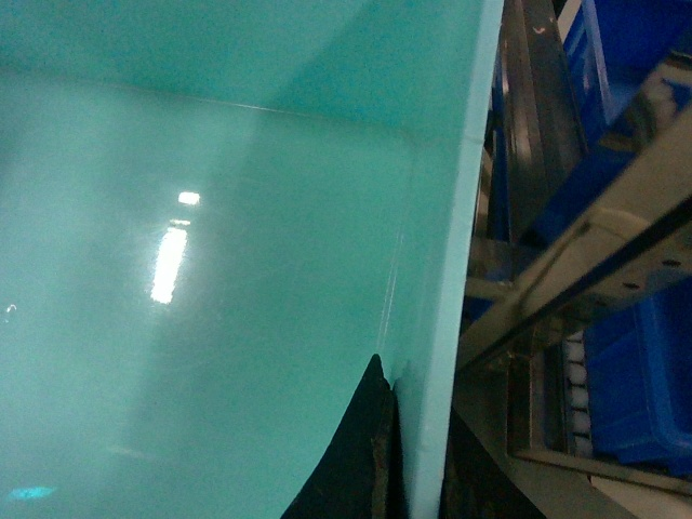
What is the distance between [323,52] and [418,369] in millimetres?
124

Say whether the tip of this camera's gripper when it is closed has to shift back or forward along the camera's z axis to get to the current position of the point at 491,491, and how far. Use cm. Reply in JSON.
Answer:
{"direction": "back", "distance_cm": 3.8}

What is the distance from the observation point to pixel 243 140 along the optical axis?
0.615 ft

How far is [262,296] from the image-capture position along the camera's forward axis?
172 millimetres

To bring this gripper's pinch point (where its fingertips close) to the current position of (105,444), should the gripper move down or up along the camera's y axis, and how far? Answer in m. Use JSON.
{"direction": "down", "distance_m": 0.042}

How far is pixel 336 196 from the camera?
182mm

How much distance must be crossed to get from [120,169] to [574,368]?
671 millimetres

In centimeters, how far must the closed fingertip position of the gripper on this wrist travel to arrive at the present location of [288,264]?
8.6

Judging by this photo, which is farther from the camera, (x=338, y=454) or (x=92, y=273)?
(x=92, y=273)

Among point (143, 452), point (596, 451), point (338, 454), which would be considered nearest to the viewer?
point (338, 454)

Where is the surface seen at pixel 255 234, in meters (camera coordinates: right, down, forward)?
(-0.040, -0.014, 0.178)

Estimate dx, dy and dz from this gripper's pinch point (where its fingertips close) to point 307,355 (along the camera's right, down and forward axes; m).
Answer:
(-0.027, 0.011, 0.066)

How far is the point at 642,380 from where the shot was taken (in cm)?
51.3

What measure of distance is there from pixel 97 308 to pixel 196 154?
75 mm

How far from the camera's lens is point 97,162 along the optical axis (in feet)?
0.61

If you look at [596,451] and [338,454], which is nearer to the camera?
[338,454]

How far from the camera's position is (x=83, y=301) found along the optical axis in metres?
0.17

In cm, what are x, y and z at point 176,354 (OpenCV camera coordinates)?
(-6.8, 3.3, 16.7)

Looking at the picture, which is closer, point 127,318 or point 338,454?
point 338,454

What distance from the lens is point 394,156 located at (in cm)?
18.5

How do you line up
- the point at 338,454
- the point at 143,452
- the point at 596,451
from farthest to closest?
the point at 596,451 → the point at 143,452 → the point at 338,454

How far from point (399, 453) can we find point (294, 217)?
0.12 m

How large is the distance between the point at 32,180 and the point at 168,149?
0.06m

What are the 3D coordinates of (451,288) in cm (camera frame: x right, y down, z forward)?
(1.7, 0.3, 7.4)

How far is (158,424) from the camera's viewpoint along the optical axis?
161mm

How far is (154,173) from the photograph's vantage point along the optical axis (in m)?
0.18
